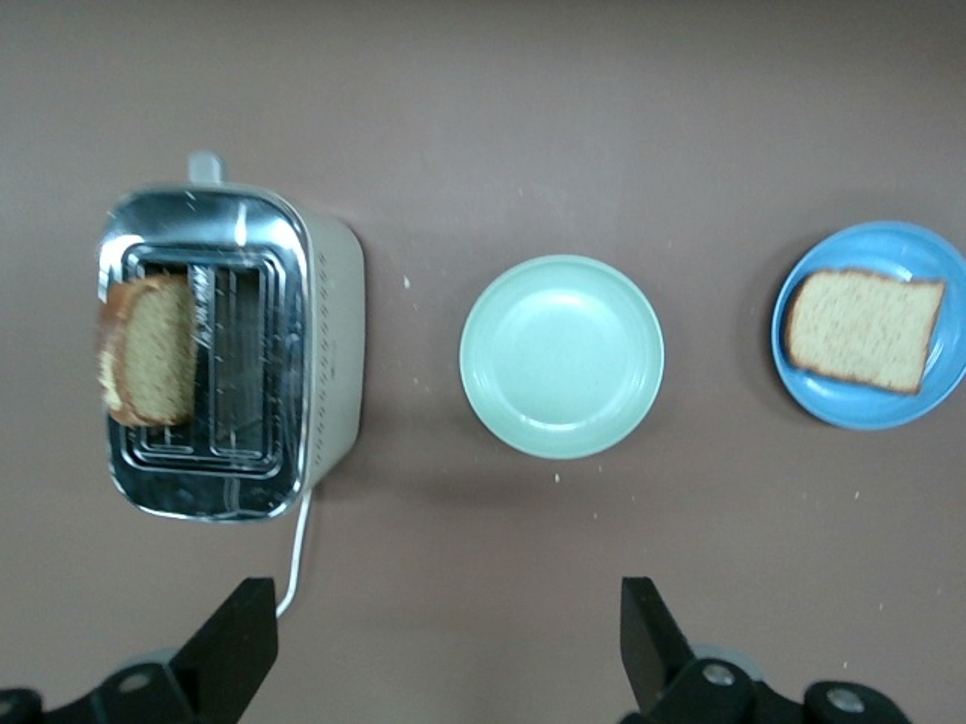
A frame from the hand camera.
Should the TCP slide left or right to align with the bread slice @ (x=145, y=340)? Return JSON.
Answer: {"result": "left"}
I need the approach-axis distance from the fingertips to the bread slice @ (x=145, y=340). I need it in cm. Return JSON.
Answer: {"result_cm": 23.7}
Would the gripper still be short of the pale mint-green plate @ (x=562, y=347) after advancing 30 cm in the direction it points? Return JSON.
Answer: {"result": true}
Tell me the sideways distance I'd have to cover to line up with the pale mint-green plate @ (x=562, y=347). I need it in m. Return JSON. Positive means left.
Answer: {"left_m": -0.084}
